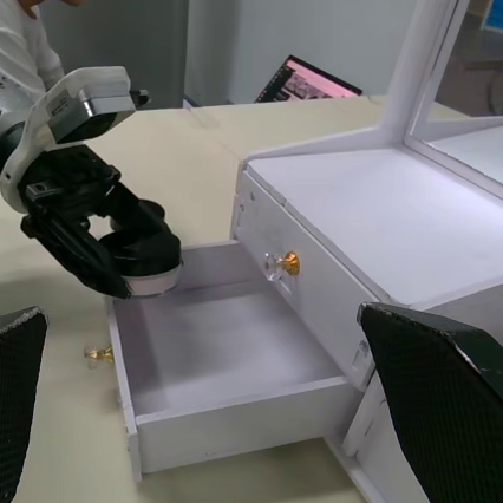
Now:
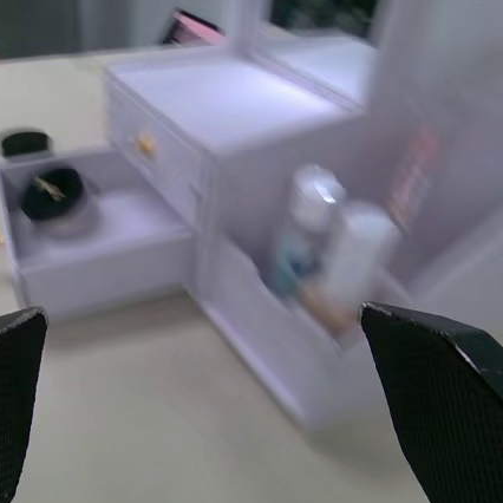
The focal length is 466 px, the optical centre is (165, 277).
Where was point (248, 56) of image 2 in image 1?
[407, 144]
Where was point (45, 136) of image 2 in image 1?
[155, 212]
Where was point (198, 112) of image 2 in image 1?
[372, 237]
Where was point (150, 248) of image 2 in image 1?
[293, 400]
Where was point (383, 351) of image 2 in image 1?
on the gripper
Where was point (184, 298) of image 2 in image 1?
[322, 450]
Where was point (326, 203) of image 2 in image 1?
out of view
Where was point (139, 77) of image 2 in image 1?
[285, 173]
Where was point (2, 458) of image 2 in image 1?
on the gripper
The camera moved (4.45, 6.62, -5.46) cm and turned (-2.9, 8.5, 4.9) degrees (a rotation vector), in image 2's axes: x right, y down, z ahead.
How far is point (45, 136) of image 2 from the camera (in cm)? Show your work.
Match in image 1: (155, 212)
Lens distortion: small
Without the rotation = (155, 212) rotated by (2.9, -8.5, -4.9) degrees = (78, 191)
Shift in y = 191 - 136 = 55 px
Pixels from centre = 191 - 277 = -86 px
Depth = (focal length × move down - pixels from centre × move ahead) / shift = (466 × 6.62 - (-86) × (-5.46)) / 55 = (3084.92 - 469.56) / 55 = 2615.36 / 55 = 47.6 cm
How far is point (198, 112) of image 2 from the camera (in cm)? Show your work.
Match in image 1: (372, 237)
Lens distortion: small
Without the rotation = (372, 237) rotated by (2.9, -8.5, -4.9) degrees = (290, 202)
Shift in x = 290 - 198 = 92 px
Pixels from centre = 290 - 165 = 125 px
Depth = (focal length × move right - pixels from centre × move ahead) / shift = (466 × 4.45 - 125 × (-5.46)) / 92 = (2073.7 - (-682.5)) / 92 = 2756.2 / 92 = 30.0 cm
